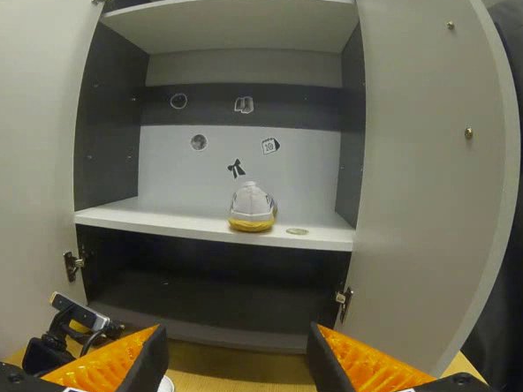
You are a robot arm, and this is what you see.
Give me the width of the shoe located at (x=252, y=203), please. I need it in centimetres. Number only.
6.7
